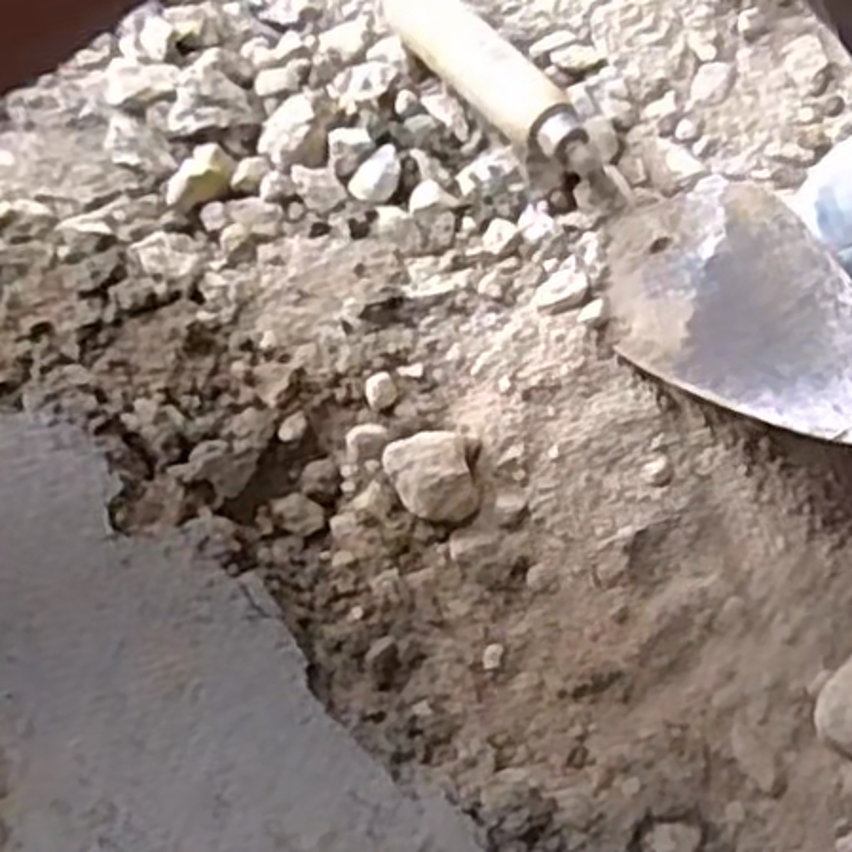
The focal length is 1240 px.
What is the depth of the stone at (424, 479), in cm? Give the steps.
Opposite edges: (381, 472), (475, 472)
Physical size ≈ 3.7 cm
Apparent size = 475 - 381 = 94 px
Distance from the camera = focal length × physical size / apparent size = 1240 × 3.7 / 94 = 48.8 cm
